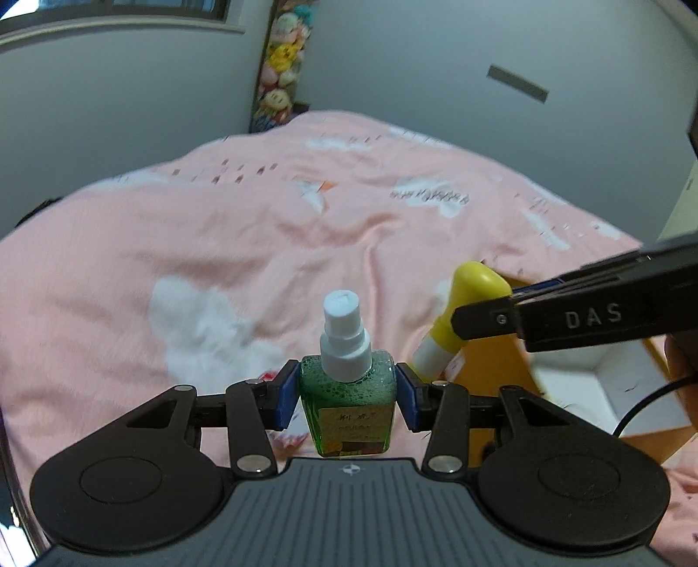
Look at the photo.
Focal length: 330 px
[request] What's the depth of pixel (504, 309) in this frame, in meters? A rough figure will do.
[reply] Approximately 0.13 meters.
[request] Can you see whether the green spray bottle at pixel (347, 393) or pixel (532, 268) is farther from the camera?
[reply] Pixel (532, 268).
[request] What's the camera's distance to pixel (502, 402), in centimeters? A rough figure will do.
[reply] Approximately 9 centimeters.
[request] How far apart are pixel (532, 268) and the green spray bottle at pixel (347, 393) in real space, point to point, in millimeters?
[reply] Approximately 563 millimeters.
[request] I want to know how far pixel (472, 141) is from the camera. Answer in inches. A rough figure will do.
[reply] Approximately 74 inches.
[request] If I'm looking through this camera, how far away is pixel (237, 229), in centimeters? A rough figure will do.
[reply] Approximately 31 centimeters.
